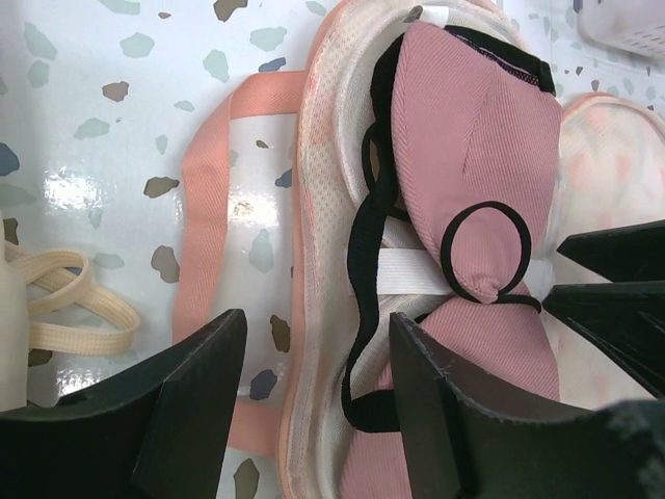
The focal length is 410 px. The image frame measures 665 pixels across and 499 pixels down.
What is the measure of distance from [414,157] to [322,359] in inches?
4.11

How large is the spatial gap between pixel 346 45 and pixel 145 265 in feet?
0.456

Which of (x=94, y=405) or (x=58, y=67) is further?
(x=58, y=67)

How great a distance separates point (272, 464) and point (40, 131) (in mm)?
180

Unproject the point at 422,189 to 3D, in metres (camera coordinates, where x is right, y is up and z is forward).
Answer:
(0.039, 0.030, 0.192)

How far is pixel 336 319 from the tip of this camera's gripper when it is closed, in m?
0.044

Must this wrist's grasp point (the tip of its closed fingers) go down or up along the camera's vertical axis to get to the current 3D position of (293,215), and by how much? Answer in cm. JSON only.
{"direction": "up", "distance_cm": 4.2}

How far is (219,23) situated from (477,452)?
21.1 cm

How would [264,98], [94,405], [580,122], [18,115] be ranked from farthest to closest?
[580,122], [264,98], [18,115], [94,405]

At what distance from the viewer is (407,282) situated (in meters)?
0.203

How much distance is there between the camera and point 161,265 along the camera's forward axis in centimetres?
18.0

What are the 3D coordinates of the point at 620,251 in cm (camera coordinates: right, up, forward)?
(15.7, 0.1, 22.3)

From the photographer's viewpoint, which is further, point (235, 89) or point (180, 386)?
point (235, 89)

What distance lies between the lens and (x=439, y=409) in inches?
3.11

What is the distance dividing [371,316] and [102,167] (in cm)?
13.4

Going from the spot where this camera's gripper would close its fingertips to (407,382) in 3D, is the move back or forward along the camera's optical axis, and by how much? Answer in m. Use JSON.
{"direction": "back", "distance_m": 0.039}

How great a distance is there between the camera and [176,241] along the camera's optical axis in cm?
18.3

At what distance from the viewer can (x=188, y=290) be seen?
0.580ft

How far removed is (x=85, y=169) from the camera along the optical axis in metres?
0.169

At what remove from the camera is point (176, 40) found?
0.611 ft

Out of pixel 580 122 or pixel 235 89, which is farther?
pixel 580 122

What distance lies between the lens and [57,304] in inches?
5.91

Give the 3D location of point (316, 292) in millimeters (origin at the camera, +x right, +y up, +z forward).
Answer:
(-11, -19, 189)

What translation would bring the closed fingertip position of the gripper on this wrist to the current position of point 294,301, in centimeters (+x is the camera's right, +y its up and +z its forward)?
(-1.3, 0.2, 4.0)

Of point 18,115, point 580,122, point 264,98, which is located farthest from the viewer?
point 580,122

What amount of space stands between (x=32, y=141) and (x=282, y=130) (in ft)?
0.348

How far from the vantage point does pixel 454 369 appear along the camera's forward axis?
0.090 m
